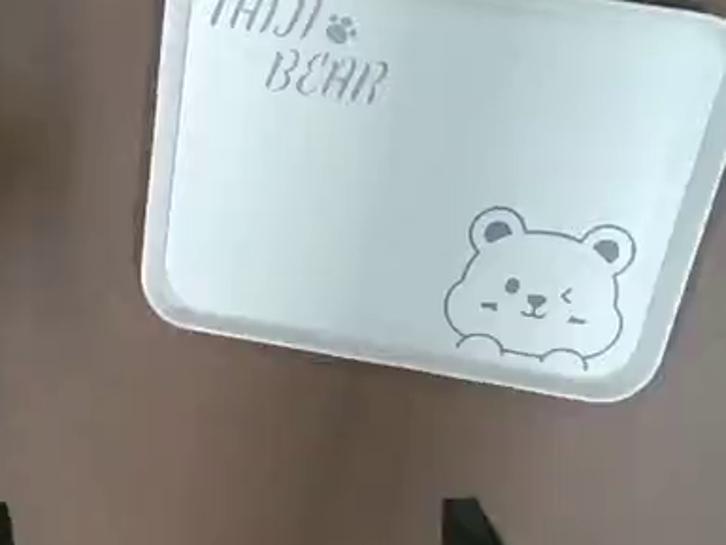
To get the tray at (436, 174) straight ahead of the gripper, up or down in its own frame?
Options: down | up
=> up
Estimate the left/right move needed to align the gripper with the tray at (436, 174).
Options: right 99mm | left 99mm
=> right 99mm
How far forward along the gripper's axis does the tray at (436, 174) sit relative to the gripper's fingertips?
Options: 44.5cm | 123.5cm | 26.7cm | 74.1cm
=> 26.7cm
